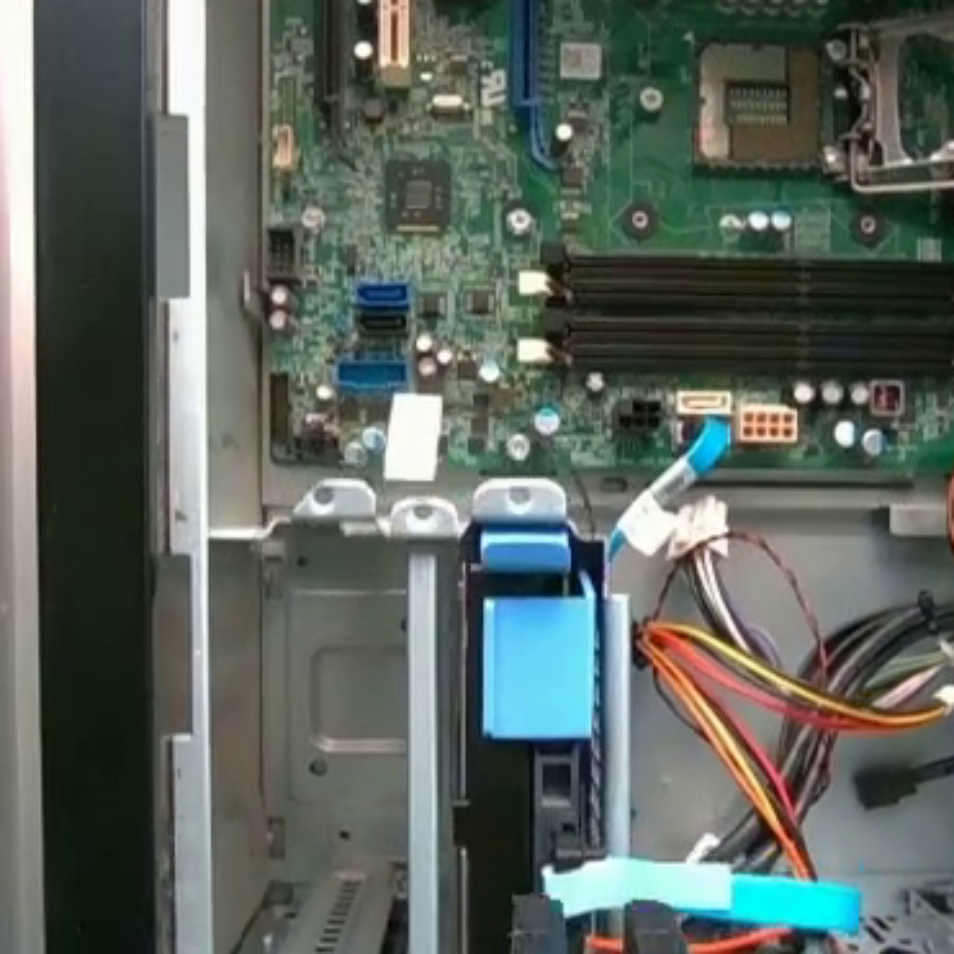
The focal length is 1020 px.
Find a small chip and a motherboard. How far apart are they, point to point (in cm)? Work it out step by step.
Small chip: pixel (417, 189), depth ≈ 32.3 cm
Motherboard: pixel (595, 196), depth ≈ 32.5 cm
Difference across the image ≈ 5.7 cm
Depth difference = 32.5 - 32.3 = 0.2 cm
Total distance = √(difference across the image² + depth difference²) = √(5.7² + 0.2²) = 5.7 cm
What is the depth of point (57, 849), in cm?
17.1
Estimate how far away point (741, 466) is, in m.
0.34
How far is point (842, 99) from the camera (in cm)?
32.6
